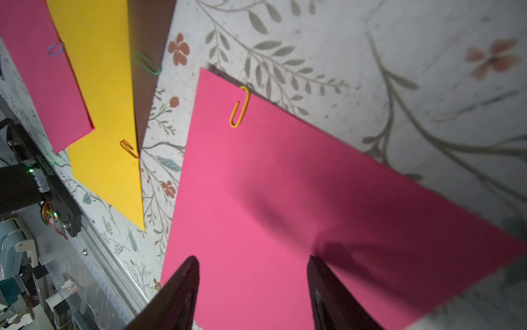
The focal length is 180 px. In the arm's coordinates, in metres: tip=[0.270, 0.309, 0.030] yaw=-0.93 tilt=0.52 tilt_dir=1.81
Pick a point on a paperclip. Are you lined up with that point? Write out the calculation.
Paperclip: pixel (125, 145)
Going straight down, the gripper lands at: (272, 242)
Offset right in the image ≈ -0.139 m
Offset up in the image ≈ 0.043 m
Image right, in the arm's axes = (cos(yaw), sin(yaw)) = (cos(-0.93), sin(-0.93)) = (0.598, -0.802)
Image up, in the arm's axes = (-sin(yaw), cos(yaw)) = (0.802, 0.598)
Move = offset right × image right + offset up × image up = -0.139 × (0.598, -0.802) + 0.043 × (0.802, 0.598) = (-0.049, 0.137) m
Goal = tip + move = (0.270, 0.309) + (-0.049, 0.137) = (0.221, 0.446) m
Length of the move = √((-0.049)² + 0.137²) = 0.145 m
Lined up (within 0.02 m)? 0.145 ≥ 0.02, so no
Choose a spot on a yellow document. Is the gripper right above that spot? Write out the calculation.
Yellow document: pixel (90, 23)
Going straight down, the gripper lands at: (272, 242)
Offset right in the image ≈ -0.152 m
Offset up in the image ≈ 0.131 m
Image right, in the arm's axes = (cos(yaw), sin(yaw)) = (cos(-0.93), sin(-0.93)) = (0.598, -0.802)
Image up, in the arm's axes = (-sin(yaw), cos(yaw)) = (0.802, 0.598)
Move = offset right × image right + offset up × image up = -0.152 × (0.598, -0.802) + 0.131 × (0.802, 0.598) = (0.014, 0.200) m
Goal = tip + move = (0.270, 0.309) + (0.014, 0.200) = (0.284, 0.509) m
Length of the move = √(0.014² + 0.200²) = 0.200 m
Lined up (within 0.02 m)? 0.200 ≥ 0.02, so no
